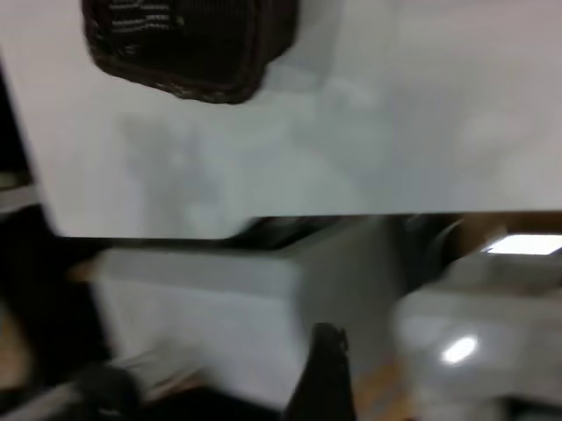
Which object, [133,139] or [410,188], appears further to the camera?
[133,139]

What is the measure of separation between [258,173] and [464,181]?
0.715 feet

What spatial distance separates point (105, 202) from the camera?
0.79m

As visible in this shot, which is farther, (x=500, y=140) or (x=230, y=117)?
(x=230, y=117)

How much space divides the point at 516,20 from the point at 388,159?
5.33 inches

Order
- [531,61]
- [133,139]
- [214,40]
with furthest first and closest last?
[133,139] → [214,40] → [531,61]

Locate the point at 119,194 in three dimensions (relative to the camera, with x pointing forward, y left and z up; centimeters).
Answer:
(75.2, 21.9, 2.9)

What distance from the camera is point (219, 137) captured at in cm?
57.0

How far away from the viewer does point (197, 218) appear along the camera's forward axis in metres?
0.65

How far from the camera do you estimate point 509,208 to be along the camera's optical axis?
378mm

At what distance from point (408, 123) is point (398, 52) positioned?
0.175 ft

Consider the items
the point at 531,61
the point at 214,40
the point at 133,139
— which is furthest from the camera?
the point at 133,139

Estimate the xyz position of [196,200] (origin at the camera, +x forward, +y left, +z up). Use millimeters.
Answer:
(635, 95, 17)

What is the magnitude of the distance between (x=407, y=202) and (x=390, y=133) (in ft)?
0.19

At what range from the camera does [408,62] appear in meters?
0.40

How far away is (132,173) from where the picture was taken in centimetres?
71.3

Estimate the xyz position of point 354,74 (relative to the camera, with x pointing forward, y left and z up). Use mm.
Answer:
(432, -63, 114)

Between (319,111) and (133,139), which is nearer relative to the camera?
(319,111)

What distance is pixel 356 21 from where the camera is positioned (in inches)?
16.42

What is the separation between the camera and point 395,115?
41.8 cm

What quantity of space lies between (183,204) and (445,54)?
376 millimetres

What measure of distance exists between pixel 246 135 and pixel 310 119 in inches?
3.44

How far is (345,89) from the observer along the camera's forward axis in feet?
1.45
